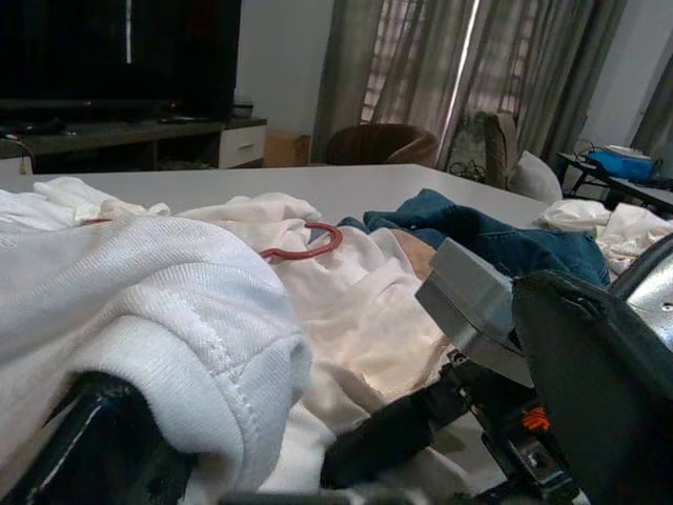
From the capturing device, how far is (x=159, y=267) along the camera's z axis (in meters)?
0.089

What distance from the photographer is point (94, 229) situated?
109mm

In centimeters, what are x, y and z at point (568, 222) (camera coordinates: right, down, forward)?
(35.6, -4.8, 66.0)

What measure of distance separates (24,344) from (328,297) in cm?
24.6

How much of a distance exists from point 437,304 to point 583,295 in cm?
8.0

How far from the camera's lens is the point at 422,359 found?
0.275m

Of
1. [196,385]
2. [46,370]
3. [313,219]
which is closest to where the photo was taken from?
[196,385]

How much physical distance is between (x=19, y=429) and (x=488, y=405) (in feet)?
0.524

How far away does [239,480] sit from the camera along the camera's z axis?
73 millimetres

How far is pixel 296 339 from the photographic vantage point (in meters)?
0.091

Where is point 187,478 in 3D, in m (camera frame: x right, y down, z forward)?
(-0.025, 0.037, 0.070)

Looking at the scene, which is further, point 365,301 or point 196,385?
point 365,301

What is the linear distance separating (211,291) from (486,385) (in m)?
0.141

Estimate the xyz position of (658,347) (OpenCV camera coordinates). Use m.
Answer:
(0.049, 0.015, 0.065)

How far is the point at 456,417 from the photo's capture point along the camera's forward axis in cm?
20.8

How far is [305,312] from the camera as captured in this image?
323mm

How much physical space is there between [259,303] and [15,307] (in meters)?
0.054

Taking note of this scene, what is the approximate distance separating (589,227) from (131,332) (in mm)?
703

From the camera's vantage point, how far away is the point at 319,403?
23.5cm

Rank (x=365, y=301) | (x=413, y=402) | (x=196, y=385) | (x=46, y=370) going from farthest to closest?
(x=365, y=301) > (x=413, y=402) > (x=46, y=370) > (x=196, y=385)

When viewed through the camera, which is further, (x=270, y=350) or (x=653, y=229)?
(x=653, y=229)

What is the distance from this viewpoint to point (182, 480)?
0.222 feet

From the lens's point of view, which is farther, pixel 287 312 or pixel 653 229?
pixel 653 229
